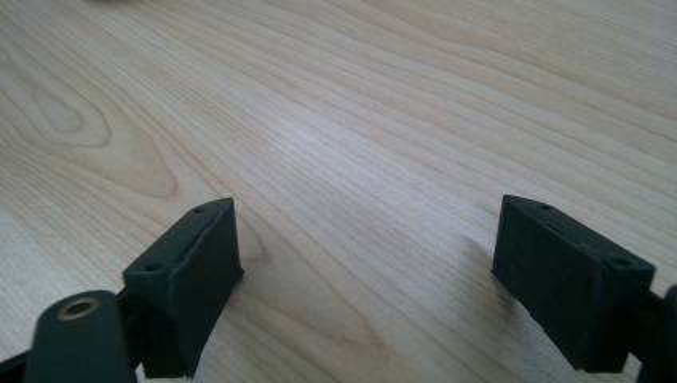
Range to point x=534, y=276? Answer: Its depth is about 0.076 m.
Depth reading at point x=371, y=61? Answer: 0.151 m, roughly.
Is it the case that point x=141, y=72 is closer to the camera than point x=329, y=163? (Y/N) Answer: N.
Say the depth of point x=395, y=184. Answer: Approximately 0.120 m.
